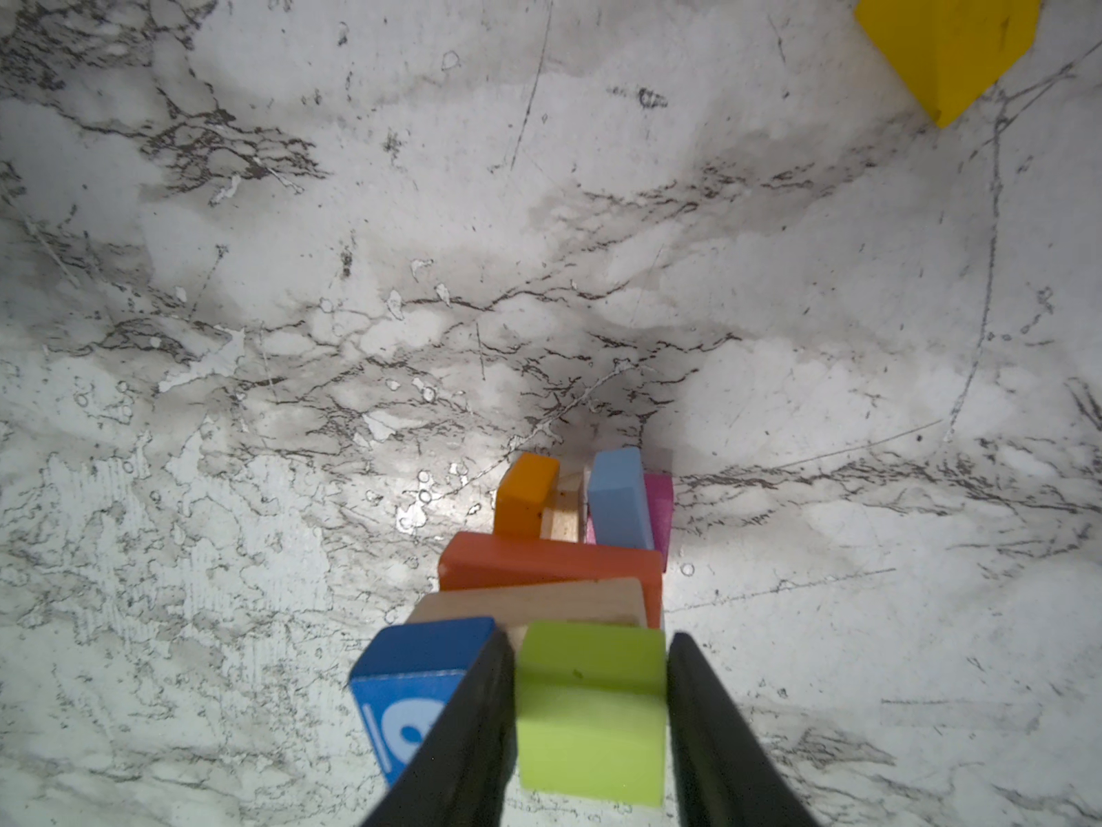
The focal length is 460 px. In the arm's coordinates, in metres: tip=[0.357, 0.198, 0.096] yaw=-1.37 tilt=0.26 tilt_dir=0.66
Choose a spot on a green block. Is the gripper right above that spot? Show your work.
Green block: pixel (590, 673)
Going straight down, the gripper lands at: (586, 662)
Gap right in the image ≈ 0.001 m
Gap up in the image ≈ 0.002 m
Image right, in the arm's axes = (cos(yaw), sin(yaw)) = (cos(-1.37), sin(-1.37)) = (0.199, -0.980)
Image up, in the arm's axes = (-sin(yaw), cos(yaw)) = (0.980, 0.199)
Move = gap right × image right + gap up × image up = 0.001 × (0.199, -0.980) + 0.002 × (0.980, 0.199) = (0.002, -0.001) m
Target = tip + move = (0.357, 0.198) + (0.002, -0.001) = (0.359, 0.197) m
Distance to move = √(0.002² + (-0.001)²) = 0.002 m
Lined up (within 0.02 m)? 0.002 < 0.02, so yes
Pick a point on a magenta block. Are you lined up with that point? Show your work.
Magenta block: pixel (659, 484)
Going straight down, the gripper lands at: (586, 662)
Gap right in the image ≈ 0.017 m
Gap up in the image ≈ 0.005 m
Image right, in the arm's axes = (cos(yaw), sin(yaw)) = (cos(-1.37), sin(-1.37)) = (0.199, -0.980)
Image up, in the arm's axes = (-sin(yaw), cos(yaw)) = (0.980, 0.199)
Move = gap right × image right + gap up × image up = 0.017 × (0.199, -0.980) + 0.005 × (0.980, 0.199) = (0.008, -0.016) m
Target = tip + move = (0.357, 0.198) + (0.008, -0.016) = (0.365, 0.182) m
Distance to move = √(0.008² + (-0.016)²) = 0.018 m
Lined up (within 0.02 m)? 0.018 < 0.02, so yes
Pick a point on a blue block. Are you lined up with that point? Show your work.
Blue block: pixel (618, 495)
Going straight down, the gripper lands at: (586, 662)
Gap right in the image ≈ 0.004 m
Gap up in the image ≈ 0.016 m
Image right, in the arm's axes = (cos(yaw), sin(yaw)) = (cos(-1.37), sin(-1.37)) = (0.199, -0.980)
Image up, in the arm's axes = (-sin(yaw), cos(yaw)) = (0.980, 0.199)
Move = gap right × image right + gap up × image up = 0.004 × (0.199, -0.980) + 0.016 × (0.980, 0.199) = (0.016, -0.001) m
Target = tip + move = (0.357, 0.198) + (0.016, -0.001) = (0.373, 0.197) m
Distance to move = √(0.016² + (-0.001)²) = 0.016 m
Lined up (within 0.02 m)? 0.016 < 0.02, so yes
